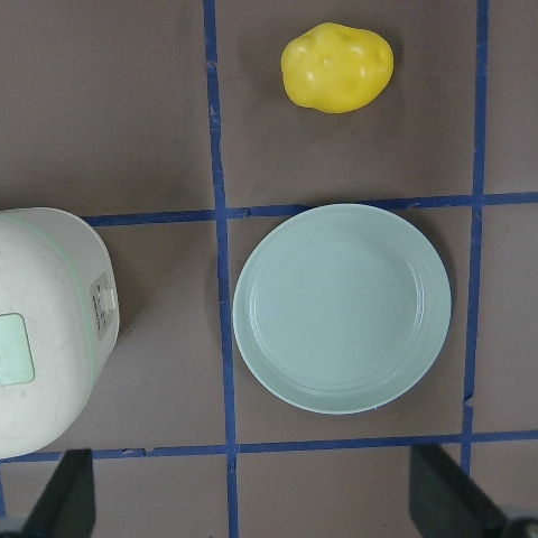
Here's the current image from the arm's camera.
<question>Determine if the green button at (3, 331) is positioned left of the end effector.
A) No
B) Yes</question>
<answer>B) Yes</answer>
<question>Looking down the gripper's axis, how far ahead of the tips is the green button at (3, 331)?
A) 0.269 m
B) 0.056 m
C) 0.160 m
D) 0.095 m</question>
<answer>C) 0.160 m</answer>
